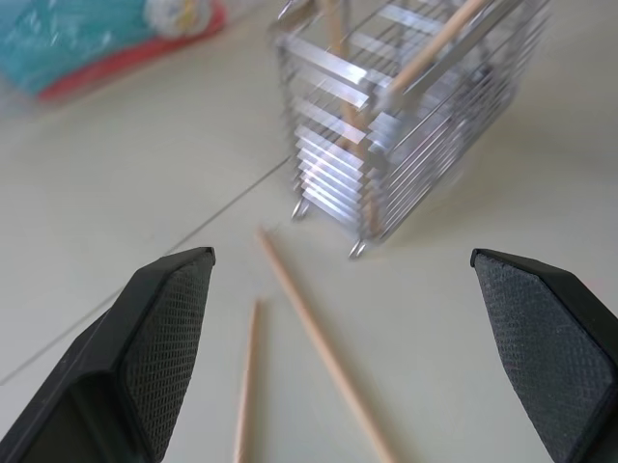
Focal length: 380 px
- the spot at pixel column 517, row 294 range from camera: 8.2 cm.
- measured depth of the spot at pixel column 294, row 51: 17.8 cm.
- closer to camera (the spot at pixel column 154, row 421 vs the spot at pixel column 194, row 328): The spot at pixel column 154, row 421.
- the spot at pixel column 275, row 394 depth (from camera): 22.6 cm.
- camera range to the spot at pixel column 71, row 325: 26.3 cm.
